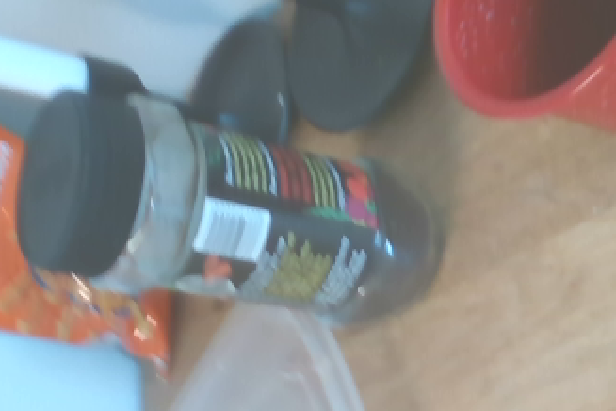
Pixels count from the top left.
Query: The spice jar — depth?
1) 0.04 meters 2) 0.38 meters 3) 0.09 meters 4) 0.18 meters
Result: 2) 0.38 meters
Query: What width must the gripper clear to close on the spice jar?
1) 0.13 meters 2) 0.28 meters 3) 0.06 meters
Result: 3) 0.06 meters
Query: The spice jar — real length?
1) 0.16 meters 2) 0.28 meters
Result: 1) 0.16 meters
